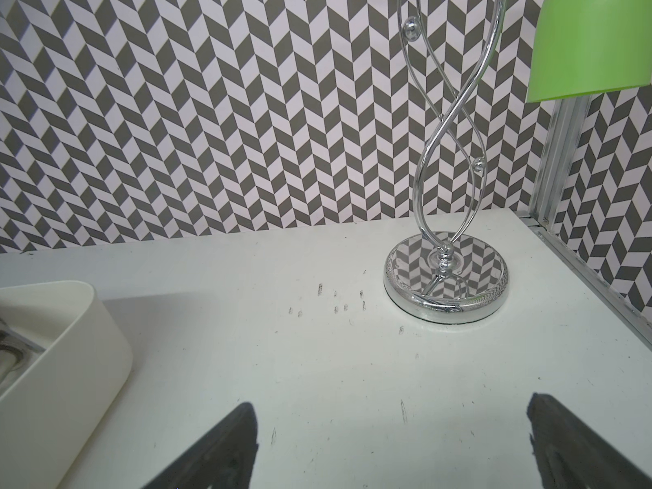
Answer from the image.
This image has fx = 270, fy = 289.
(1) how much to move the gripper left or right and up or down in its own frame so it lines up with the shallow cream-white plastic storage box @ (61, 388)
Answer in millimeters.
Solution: left: 201, then down: 65
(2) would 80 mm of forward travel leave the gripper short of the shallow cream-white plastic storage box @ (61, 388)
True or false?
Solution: False
